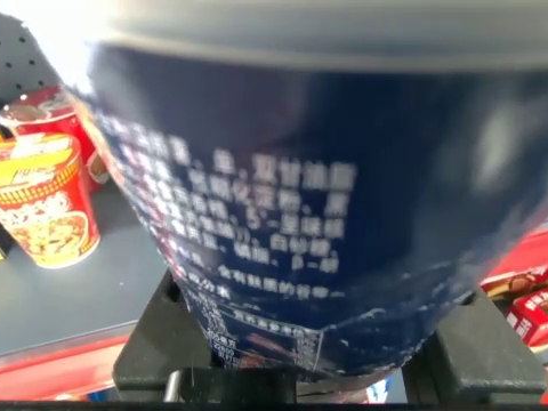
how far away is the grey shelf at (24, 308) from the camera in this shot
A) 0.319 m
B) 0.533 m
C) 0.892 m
A)
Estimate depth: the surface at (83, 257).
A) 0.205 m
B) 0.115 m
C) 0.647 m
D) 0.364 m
D)
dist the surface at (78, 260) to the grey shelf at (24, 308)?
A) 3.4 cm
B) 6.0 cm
B)
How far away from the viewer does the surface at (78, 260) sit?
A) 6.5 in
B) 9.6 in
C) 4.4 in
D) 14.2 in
D)
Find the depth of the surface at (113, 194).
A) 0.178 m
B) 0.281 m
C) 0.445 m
C)
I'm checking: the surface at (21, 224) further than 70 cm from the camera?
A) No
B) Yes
A)
